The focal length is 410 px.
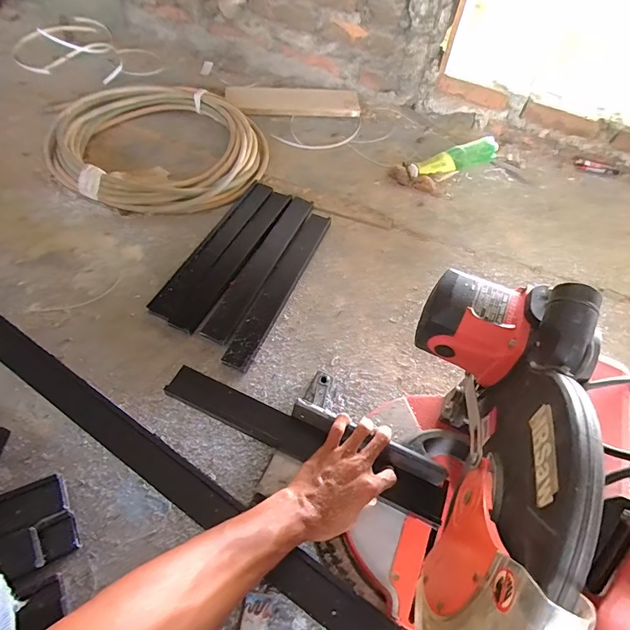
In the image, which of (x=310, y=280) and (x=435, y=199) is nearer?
(x=310, y=280)

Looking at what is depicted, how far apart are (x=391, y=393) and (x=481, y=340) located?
0.261 m

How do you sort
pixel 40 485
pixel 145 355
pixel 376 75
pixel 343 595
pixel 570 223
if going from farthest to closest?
pixel 376 75 → pixel 570 223 → pixel 145 355 → pixel 40 485 → pixel 343 595

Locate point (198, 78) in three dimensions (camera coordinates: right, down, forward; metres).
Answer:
(-0.301, -0.611, 1.067)

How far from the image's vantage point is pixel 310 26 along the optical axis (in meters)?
1.023

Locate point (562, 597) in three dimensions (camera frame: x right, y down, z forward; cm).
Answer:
(14.6, 16.6, 24.2)

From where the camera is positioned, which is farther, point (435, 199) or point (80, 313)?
point (435, 199)

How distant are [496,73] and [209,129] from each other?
731 millimetres

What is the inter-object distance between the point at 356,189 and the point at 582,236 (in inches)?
20.04

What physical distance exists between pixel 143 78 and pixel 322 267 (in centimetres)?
70.6

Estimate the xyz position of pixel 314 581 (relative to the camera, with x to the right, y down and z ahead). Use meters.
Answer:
(-0.001, 0.285, 0.441)

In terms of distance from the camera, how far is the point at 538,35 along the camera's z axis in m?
0.997

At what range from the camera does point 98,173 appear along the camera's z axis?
2.597ft

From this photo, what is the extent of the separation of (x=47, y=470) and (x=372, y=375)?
1.614 ft

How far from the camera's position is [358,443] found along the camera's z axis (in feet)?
1.573

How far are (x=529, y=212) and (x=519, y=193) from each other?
0.229 feet

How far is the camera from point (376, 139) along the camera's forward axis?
3.400ft

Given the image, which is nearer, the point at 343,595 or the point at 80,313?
the point at 343,595

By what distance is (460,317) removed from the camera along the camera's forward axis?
0.443 meters

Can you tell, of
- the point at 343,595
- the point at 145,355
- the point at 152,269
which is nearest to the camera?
the point at 343,595

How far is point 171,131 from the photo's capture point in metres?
0.975

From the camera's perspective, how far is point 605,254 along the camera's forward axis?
0.887 meters

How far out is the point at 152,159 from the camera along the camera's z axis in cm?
94.8
